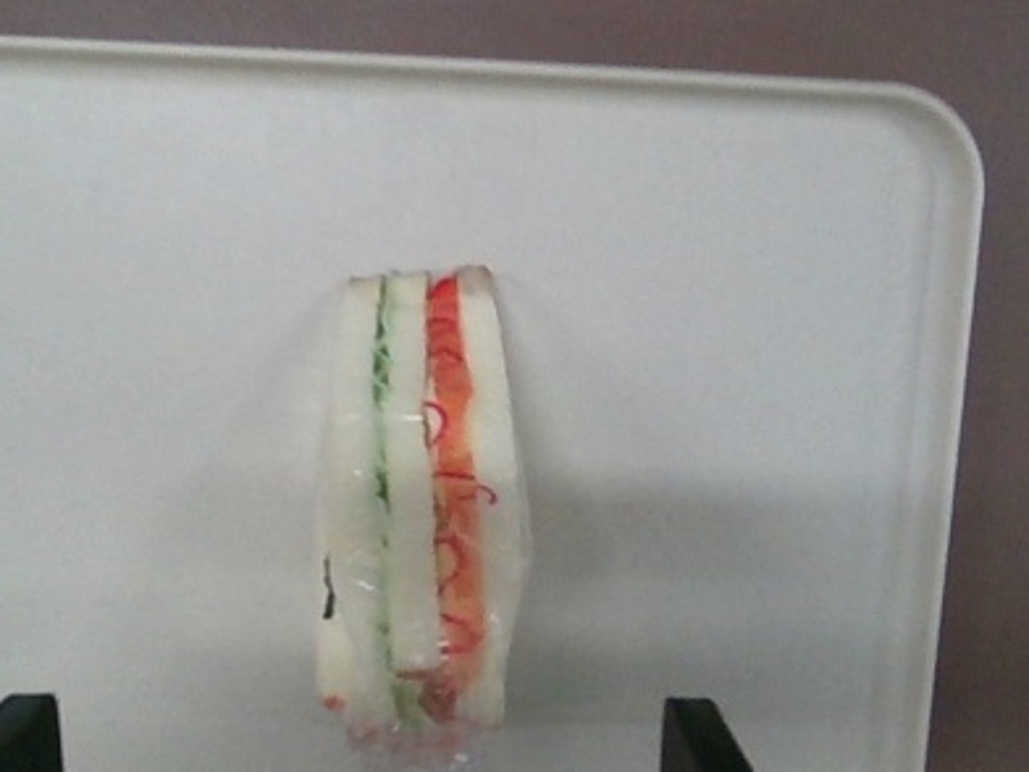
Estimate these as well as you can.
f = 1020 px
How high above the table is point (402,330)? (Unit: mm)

~31 millimetres

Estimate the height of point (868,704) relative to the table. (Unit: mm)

~0 millimetres

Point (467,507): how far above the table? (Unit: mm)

~68 millimetres

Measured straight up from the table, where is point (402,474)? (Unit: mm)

~66 millimetres

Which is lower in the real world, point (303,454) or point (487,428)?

point (303,454)

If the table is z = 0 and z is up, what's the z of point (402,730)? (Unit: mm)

~70 millimetres

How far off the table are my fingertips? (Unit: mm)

~173 millimetres

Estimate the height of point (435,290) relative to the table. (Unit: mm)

~16 millimetres

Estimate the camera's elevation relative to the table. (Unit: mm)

~330 millimetres

